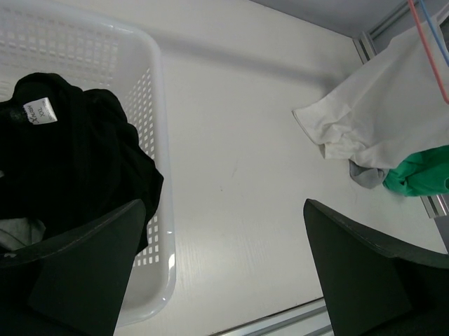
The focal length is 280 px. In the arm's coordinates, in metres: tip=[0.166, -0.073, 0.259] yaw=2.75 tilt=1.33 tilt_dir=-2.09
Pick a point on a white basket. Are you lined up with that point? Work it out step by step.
White basket: pixel (95, 52)
Where the gripper would land if lowered straight down: (152, 245)
Error right in the picture ≈ -0.097 m
Error up in the picture ≈ 0.251 m
Picture right, in the arm's axes = (cos(yaw), sin(yaw)) = (cos(2.75), sin(2.75)) = (-0.924, 0.382)
Picture up, in the arm's axes = (-sin(yaw), cos(yaw)) = (-0.382, -0.924)
Move = error right * picture right + error up * picture up = -0.097 * (-0.924, 0.382) + 0.251 * (-0.382, -0.924) = (-0.006, -0.269) m
New position = tip + move = (0.166, -0.073) + (-0.006, -0.269) = (0.160, -0.342) m
Length of the move = sqrt((-0.006)^2 + (-0.269)^2) = 0.269 m
Lined up (within 0.02 m)? 0.269 >= 0.02, so no
